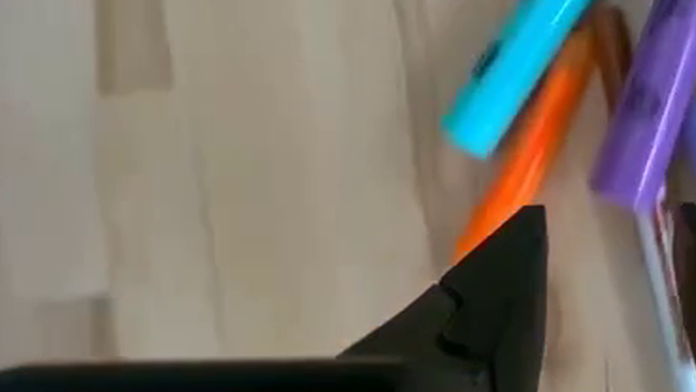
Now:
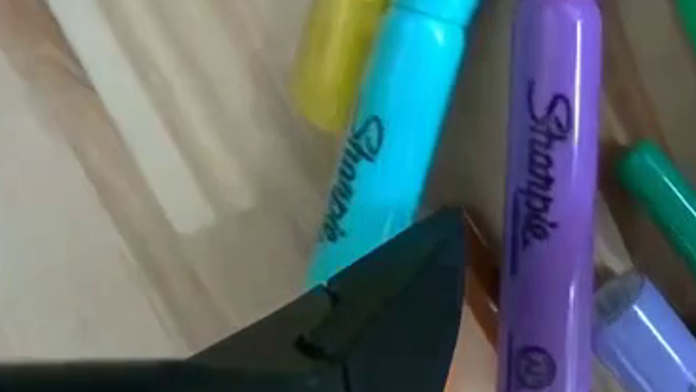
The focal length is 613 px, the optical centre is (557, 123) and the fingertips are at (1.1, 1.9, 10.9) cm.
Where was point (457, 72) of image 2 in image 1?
out of view
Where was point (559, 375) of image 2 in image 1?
[658, 113]
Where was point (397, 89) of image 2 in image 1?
out of view
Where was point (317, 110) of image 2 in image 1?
out of view
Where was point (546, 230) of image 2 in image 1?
[681, 11]
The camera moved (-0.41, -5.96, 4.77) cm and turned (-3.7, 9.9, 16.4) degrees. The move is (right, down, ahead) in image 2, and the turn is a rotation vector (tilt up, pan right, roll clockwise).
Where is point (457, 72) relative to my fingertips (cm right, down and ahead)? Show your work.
Same point in image 1: out of view, so can't triangulate
Estimated depth: about 11.3 cm
Right of the camera = (x - centre x) * depth / focal length = (457 - 557) * 11.3 / 613 = -1.8 cm
Down from the camera = (y - centre y) * depth / focal length = (72 - 123) * 11.3 / 613 = -0.9 cm
Offset = (right, down, depth) - fingertips = (-1.8, -0.9, 11.3) - (1.1, 1.9, 10.9) = (-2.9, -2.8, 0.4) cm
If I closed now, would that point be between the fingertips? no
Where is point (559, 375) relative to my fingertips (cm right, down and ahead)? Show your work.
Same point in image 1: (658, 113)
Lens distortion: small
Without the rotation = (658, 113) rotated by (3.7, -9.9, -16.4) degrees = (540, 61)
Shift in y = 61 - 375 = -314 px
Pixels from centre = 61 - 123 = -62 px
Depth = (focal length * move down - pixels from centre * move ahead) / shift = (613 * (-5.96) - (-62) * 4.77) / (-314) = (-3653.48 - (-295.74)) / (-314) = -3357.74 / (-314) = 10.7 cm
Right of the camera = (x - centre x) * depth / focal length = (559 - 557) * 10.7 / 613 = 0.0 cm
Down from the camera = (y - centre y) * depth / focal length = (375 - 123) * 10.7 / 613 = 4.4 cm
Offset = (right, down, depth) - fingertips = (0.0, 4.4, 10.7) - (1.1, 1.9, 10.9) = (-1.1, 2.5, -0.2) cm
If I closed now, would that point be between the fingertips? no
